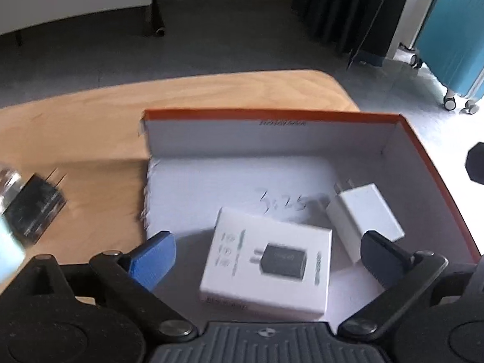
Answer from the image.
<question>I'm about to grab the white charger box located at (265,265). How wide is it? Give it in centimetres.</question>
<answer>Somewhere near 7.3 centimetres.</answer>
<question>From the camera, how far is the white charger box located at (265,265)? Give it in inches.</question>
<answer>Its depth is about 7.0 inches.</answer>
